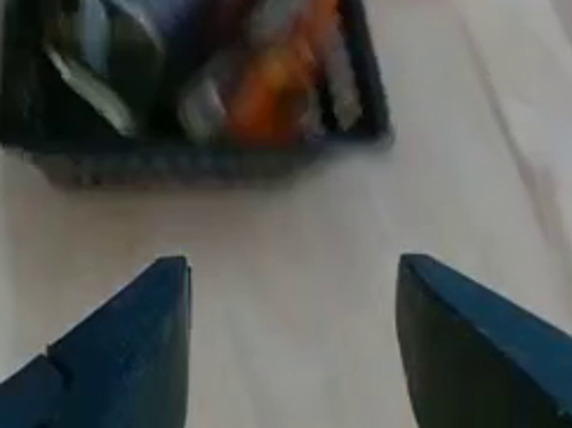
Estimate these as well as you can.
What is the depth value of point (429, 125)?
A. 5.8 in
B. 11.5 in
B
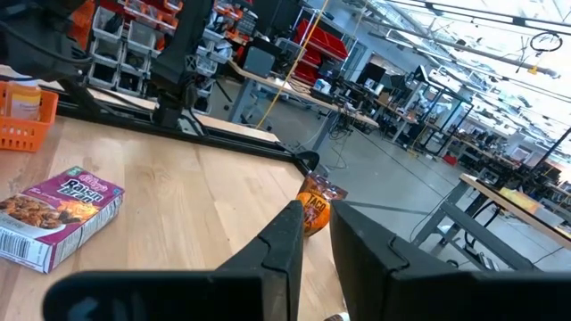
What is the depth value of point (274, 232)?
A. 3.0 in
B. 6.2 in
A
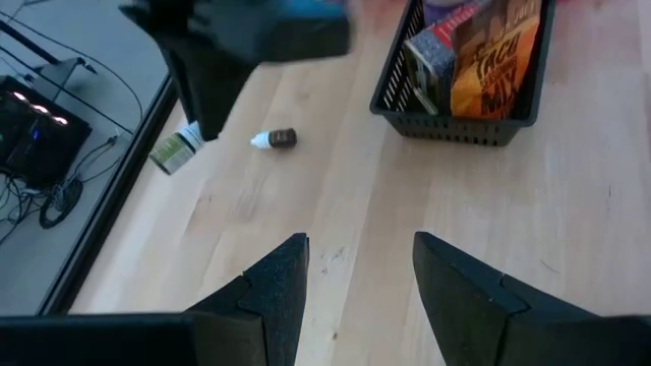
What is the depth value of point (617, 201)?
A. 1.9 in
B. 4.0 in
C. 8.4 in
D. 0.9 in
C
